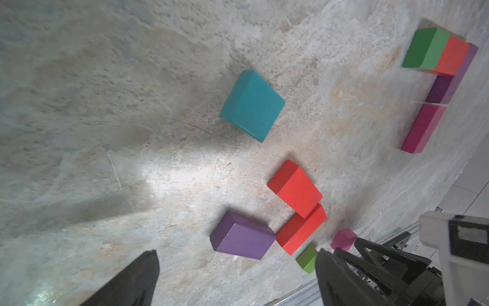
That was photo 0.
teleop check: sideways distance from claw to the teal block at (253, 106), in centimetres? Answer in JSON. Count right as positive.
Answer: {"right_cm": 0.8}
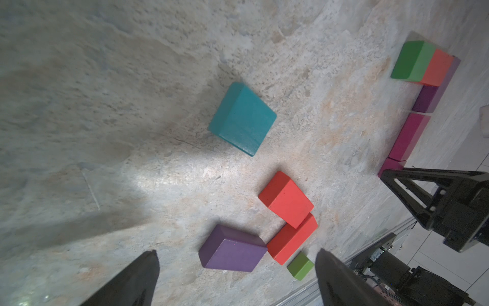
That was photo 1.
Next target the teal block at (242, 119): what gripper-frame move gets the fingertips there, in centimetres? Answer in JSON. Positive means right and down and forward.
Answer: {"right_cm": 0.2, "down_cm": -6.4, "forward_cm": 3.1}
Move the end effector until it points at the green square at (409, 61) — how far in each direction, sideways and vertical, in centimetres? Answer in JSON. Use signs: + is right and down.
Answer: {"right_cm": 16.0, "down_cm": -9.4}
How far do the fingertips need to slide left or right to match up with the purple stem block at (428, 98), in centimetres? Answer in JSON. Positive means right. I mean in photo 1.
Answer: {"right_cm": 23.8}
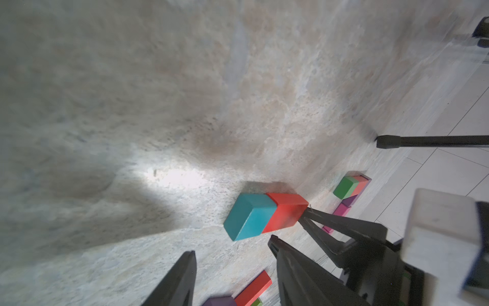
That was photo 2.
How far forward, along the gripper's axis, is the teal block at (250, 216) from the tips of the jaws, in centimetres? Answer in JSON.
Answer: {"value_cm": 2.4}
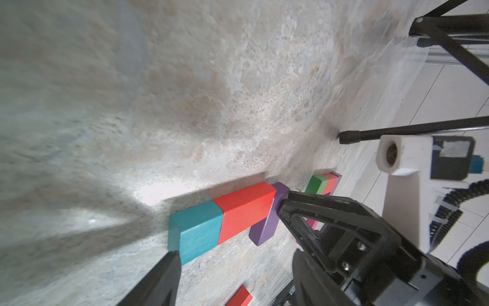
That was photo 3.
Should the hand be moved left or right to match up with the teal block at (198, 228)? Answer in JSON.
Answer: {"value": "left"}
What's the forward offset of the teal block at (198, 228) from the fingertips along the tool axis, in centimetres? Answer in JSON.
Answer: {"value_cm": 1.0}
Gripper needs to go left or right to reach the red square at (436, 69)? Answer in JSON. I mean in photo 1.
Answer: {"value": "right"}
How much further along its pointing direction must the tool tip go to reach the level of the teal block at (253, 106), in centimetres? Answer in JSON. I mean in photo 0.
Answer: {"value_cm": 3.9}
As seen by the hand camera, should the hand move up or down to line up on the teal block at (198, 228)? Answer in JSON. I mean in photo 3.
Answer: {"value": "up"}
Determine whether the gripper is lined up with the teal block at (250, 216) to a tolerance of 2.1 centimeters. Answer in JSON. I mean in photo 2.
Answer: {"value": true}
